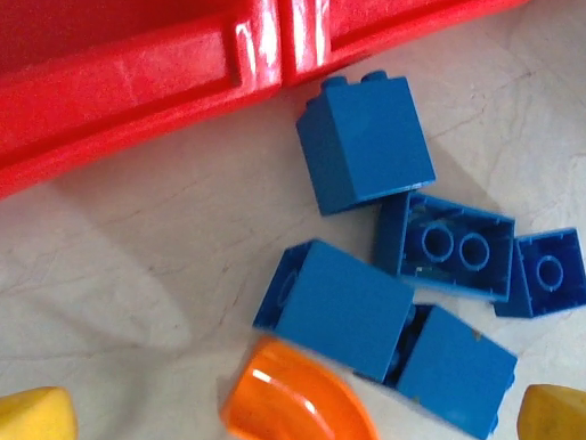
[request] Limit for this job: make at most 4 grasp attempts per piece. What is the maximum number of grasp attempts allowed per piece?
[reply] 4 attempts
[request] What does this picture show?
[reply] Several blue toy bricks and a curved orange piece lie on a pale surface beside red plastic, with yellow gripper tips at the lower edges.
[request] Let me know the depth of the blue legos at column 441, row 246. (Unit: millimetres) No need to be exact. Leave out the unit.
[reply] 164
[request] Identify the one closer to the camera: the surface at column 371, row 324 or the containers at column 106, row 81.
[reply] containers at column 106, row 81
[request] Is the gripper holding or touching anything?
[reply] No, the gripper's fingers are apart with nothing held between them.
